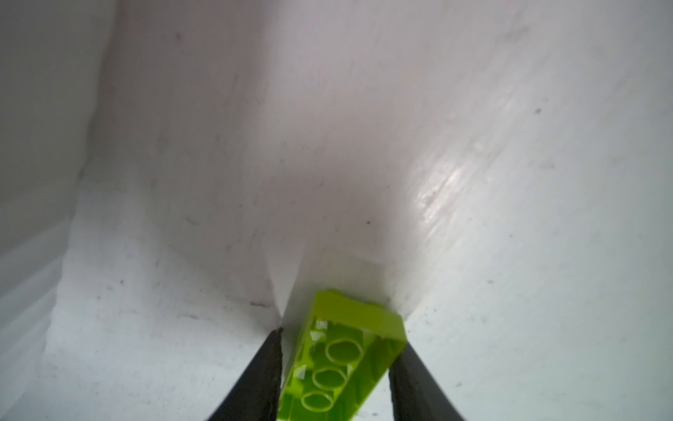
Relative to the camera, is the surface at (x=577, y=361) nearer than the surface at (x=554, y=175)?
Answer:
nope
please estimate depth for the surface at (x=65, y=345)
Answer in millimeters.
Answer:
about 105 millimetres
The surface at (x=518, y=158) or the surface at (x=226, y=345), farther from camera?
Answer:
the surface at (x=226, y=345)
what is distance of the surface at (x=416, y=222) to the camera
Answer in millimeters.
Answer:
about 69 millimetres
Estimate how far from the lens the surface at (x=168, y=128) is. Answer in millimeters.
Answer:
about 62 millimetres
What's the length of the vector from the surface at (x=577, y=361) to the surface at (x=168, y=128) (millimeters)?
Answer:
about 162 millimetres
